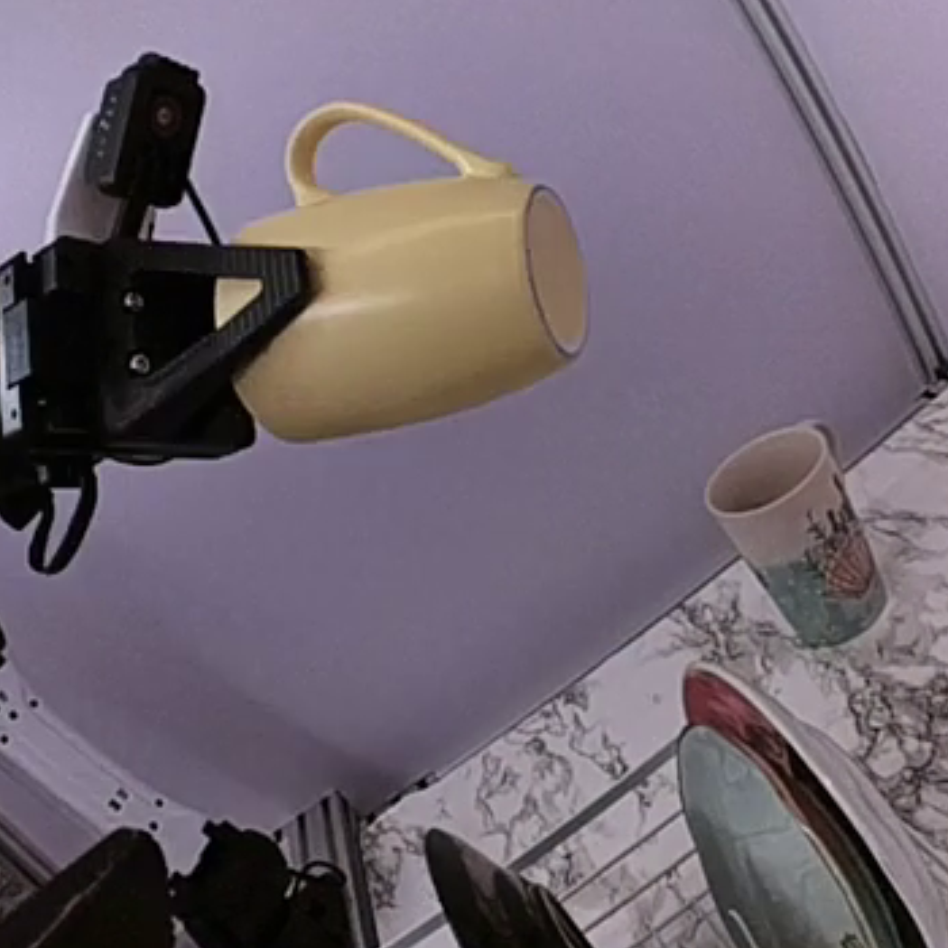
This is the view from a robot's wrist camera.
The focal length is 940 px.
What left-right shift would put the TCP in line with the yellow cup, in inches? left by 1.2
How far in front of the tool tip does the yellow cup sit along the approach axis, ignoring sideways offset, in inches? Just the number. 7.1
